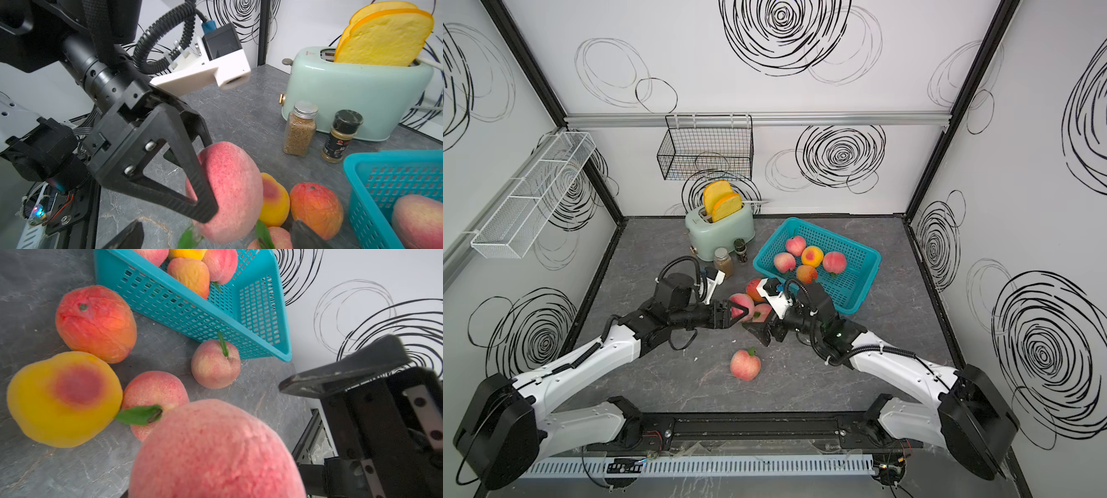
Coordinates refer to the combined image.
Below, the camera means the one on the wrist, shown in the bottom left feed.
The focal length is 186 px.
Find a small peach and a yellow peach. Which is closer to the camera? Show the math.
Small peach: at (216, 364), depth ≈ 26.7 cm
Yellow peach: at (61, 399), depth ≈ 13.3 cm
Compare the depths: 13.3 < 26.7
Closer to the camera: yellow peach
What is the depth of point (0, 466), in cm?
15.1
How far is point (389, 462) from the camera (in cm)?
13.4
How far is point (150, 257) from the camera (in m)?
0.234
